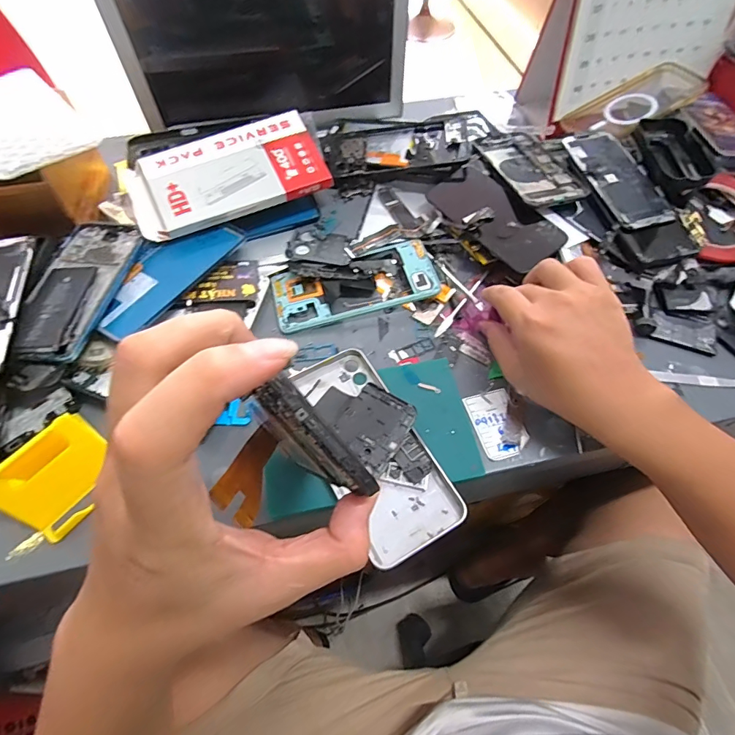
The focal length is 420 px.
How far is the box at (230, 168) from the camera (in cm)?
44.5
